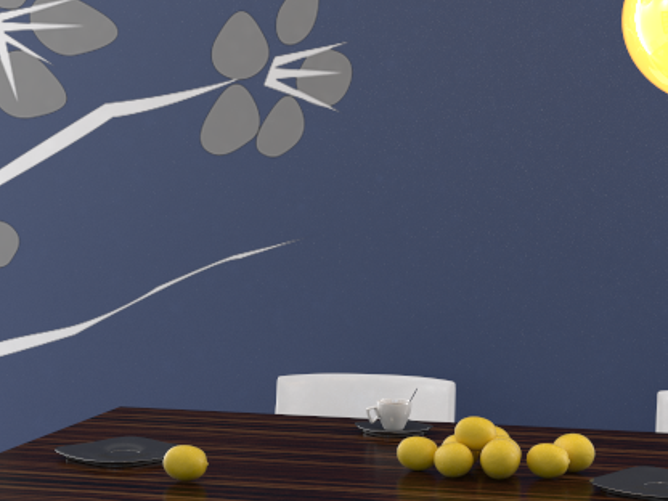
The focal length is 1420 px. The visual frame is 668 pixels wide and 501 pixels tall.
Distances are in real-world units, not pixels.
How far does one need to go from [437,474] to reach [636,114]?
70.1 inches

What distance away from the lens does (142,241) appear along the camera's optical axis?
460 centimetres

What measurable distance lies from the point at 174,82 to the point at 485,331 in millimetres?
1262

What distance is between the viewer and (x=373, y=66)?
4.38m

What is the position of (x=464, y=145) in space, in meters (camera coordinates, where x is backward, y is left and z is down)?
(-4.32, -0.40, -0.32)

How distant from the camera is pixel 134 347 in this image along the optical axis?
4621 mm

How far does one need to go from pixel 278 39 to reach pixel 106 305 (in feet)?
3.36

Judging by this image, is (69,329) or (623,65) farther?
(69,329)

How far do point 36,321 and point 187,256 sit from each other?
56cm

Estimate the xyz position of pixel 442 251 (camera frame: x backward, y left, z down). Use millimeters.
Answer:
(-4354, -333, 2)

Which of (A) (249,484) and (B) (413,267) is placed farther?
(B) (413,267)

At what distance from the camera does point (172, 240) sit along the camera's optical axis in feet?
15.0

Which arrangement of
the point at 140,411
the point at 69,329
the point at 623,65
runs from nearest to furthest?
the point at 140,411
the point at 623,65
the point at 69,329

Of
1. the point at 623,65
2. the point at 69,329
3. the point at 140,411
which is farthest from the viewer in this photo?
the point at 69,329

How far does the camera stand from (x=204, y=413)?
3.50 m

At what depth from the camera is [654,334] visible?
166 inches

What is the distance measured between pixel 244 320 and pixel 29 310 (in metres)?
0.73

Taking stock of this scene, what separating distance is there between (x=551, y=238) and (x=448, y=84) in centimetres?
56

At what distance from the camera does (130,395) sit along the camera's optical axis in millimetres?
4630

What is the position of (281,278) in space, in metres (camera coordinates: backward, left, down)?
(-4.48, 0.16, 0.09)

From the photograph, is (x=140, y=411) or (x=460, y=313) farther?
(x=460, y=313)

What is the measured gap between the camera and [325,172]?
443cm

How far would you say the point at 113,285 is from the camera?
4629mm
